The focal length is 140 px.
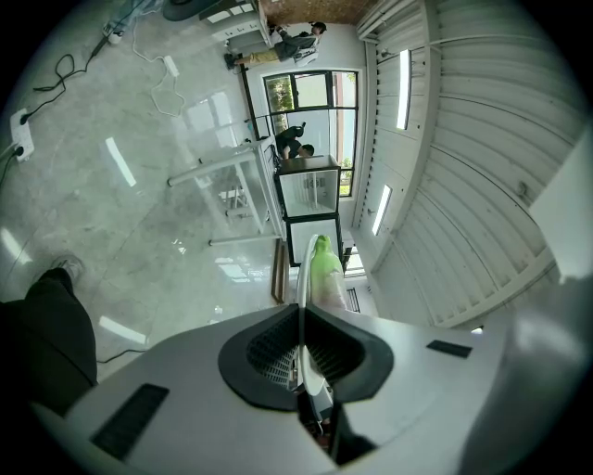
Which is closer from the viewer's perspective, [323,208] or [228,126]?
[323,208]

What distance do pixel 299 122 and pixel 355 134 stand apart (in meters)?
1.514

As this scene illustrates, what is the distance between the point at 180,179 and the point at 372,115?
156.54 inches

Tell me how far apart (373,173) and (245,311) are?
4183mm

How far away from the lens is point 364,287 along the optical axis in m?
3.909

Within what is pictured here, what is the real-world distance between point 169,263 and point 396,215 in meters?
3.257

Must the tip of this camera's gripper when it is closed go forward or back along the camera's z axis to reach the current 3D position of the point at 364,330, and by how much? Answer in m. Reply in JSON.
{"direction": "back", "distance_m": 0.049}

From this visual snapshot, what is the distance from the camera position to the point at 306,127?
2.837 metres

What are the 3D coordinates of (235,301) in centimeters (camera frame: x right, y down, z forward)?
(-77.1, 81.1, 155.8)

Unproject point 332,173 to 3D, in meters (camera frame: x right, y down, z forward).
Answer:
(0.262, -0.483, 1.010)

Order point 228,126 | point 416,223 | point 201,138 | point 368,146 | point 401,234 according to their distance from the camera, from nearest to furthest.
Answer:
1. point 201,138
2. point 228,126
3. point 416,223
4. point 401,234
5. point 368,146

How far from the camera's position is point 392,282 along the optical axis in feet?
9.338

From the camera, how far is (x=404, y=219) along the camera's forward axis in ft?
7.663

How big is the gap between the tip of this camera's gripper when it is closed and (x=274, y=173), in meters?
1.055

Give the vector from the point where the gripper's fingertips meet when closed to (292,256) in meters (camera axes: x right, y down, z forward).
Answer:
(-0.055, 0.111, 1.028)

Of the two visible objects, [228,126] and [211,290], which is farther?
[228,126]

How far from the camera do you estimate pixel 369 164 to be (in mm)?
3379

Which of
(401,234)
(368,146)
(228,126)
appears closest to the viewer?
(228,126)

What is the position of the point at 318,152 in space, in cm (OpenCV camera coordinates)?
(52.3, -217.9, 329.6)

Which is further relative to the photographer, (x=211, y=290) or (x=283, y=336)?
(x=211, y=290)

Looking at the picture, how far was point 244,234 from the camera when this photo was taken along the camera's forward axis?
203.5cm

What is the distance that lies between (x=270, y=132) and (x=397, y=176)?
2.894 m

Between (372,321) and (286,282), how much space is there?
379.6 cm

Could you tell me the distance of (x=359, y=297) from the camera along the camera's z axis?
3.721 m

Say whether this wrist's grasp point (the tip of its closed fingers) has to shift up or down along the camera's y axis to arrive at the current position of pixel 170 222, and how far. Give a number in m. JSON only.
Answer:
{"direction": "up", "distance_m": 0.159}

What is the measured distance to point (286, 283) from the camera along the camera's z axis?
3645 mm

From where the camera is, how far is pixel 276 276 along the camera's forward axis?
125.14 inches
